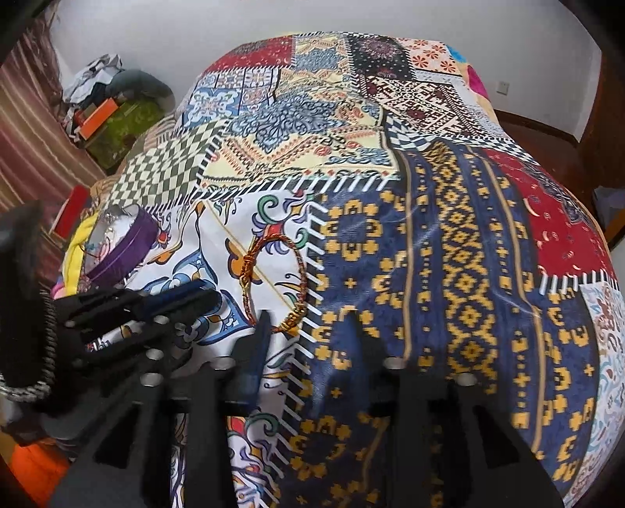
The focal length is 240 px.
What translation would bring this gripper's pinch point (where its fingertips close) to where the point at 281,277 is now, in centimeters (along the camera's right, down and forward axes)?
(-1.7, -2.4, 3.6)

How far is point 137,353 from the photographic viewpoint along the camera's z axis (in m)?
0.097

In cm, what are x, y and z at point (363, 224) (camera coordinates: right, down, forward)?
(3.8, -2.2, 15.3)

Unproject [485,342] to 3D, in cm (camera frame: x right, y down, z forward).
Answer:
(8.5, 3.9, 8.5)

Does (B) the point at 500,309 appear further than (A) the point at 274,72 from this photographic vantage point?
No

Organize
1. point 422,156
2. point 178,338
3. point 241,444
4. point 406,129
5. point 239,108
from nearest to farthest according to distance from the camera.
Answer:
point 241,444, point 178,338, point 422,156, point 406,129, point 239,108

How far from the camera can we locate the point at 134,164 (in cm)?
27.9

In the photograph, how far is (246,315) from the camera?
0.535ft

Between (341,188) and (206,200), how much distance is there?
11.2 cm

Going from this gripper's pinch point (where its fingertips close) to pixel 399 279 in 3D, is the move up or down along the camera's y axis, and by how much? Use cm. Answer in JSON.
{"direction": "up", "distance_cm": 2.3}

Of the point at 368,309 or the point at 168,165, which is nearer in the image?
the point at 368,309

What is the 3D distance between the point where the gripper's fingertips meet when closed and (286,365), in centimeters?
3.2

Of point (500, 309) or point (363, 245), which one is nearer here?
point (500, 309)

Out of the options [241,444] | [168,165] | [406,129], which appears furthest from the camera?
[406,129]

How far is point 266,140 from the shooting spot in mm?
213

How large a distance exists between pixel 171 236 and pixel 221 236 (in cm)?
8.1

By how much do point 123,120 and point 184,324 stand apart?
5.174ft

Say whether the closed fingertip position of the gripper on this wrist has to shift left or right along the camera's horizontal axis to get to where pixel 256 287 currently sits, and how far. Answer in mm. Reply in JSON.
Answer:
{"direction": "left", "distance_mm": 35}

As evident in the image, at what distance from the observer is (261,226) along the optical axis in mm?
176

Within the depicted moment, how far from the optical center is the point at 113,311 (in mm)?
118

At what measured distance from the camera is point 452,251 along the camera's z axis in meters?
0.124

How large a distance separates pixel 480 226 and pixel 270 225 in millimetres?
143

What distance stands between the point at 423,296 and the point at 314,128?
201mm

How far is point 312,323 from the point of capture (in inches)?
6.00

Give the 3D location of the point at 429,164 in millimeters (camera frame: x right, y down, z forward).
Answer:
(101, -76, 168)

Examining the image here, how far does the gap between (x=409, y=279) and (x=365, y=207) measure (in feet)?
0.181

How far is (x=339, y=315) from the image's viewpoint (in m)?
0.152
